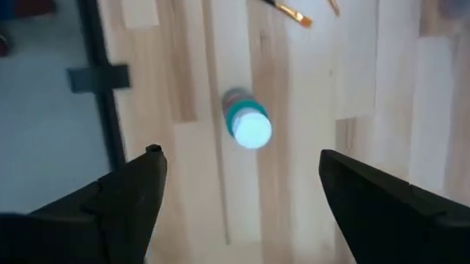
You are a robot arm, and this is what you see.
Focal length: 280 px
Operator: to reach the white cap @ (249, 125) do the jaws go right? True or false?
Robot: True.
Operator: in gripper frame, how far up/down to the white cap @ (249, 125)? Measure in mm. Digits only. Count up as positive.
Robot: -20
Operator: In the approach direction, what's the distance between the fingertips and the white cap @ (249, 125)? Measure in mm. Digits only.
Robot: 81
